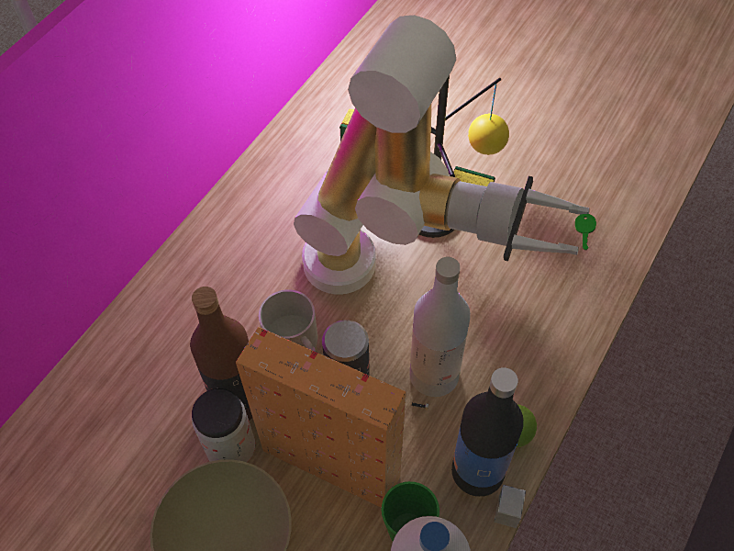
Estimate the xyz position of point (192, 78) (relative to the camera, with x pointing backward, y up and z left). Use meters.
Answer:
(-1.301, 0.299, 0.266)

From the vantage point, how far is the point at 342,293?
137.8cm

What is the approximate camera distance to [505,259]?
106.6 centimetres

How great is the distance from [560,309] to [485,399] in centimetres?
39.7

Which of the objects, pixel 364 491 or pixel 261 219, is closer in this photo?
pixel 364 491

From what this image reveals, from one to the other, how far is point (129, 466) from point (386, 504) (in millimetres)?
385

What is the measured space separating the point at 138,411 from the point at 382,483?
15.93 inches

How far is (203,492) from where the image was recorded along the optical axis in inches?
46.60

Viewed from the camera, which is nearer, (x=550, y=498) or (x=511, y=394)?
(x=511, y=394)

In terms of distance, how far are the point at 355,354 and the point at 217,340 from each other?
8.03 inches

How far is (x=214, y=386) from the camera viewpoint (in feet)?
3.814

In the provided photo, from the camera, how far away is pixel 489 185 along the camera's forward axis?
107.3 cm

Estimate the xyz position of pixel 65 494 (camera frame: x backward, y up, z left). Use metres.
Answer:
(-1.213, -0.310, 0.427)

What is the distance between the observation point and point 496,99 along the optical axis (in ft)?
5.279

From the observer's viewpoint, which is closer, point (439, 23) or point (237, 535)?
point (237, 535)

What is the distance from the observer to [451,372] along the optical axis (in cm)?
122.8

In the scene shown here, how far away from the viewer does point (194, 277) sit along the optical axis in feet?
4.608
